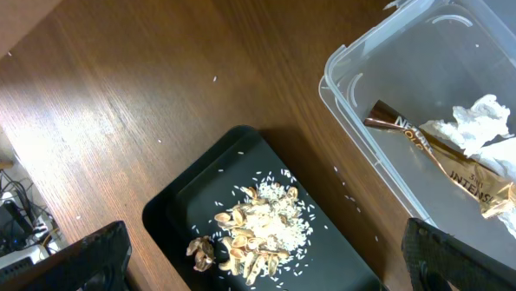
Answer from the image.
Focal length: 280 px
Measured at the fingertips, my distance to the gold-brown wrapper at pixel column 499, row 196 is 0.29 m.
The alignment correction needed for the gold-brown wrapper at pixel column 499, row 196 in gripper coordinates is 0.22 m right and 0.10 m down.
